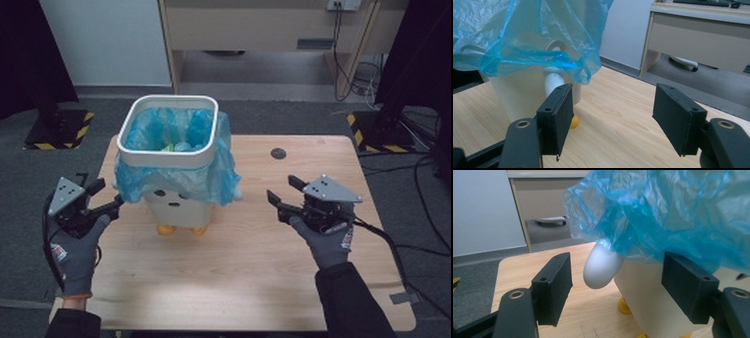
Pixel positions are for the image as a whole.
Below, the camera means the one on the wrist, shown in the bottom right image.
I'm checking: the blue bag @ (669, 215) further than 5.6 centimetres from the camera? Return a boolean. true
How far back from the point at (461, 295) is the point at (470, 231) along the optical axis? 19.4 centimetres
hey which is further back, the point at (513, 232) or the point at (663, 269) the point at (513, 232)
